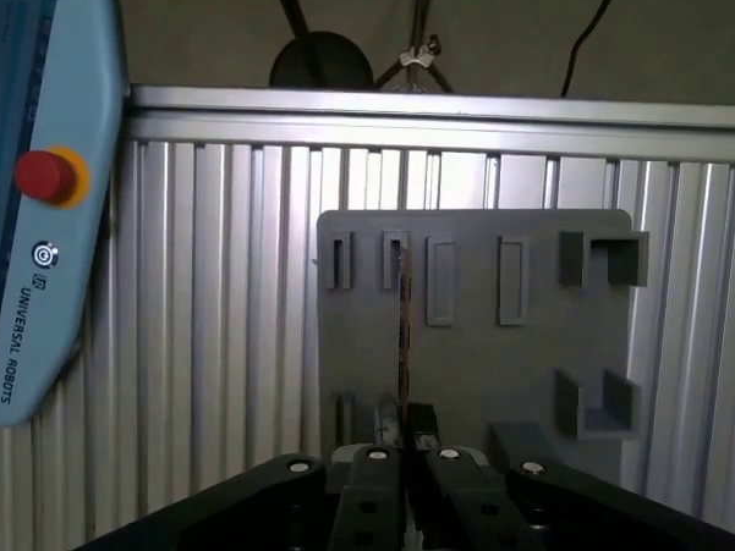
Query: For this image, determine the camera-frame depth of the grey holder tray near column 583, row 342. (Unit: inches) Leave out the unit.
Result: 12.7
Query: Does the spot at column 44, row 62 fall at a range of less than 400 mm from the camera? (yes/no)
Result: Yes
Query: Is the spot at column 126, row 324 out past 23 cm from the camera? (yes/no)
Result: Yes
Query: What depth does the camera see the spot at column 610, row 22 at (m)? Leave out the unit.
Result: 1.071
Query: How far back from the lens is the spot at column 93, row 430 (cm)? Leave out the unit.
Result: 34.7
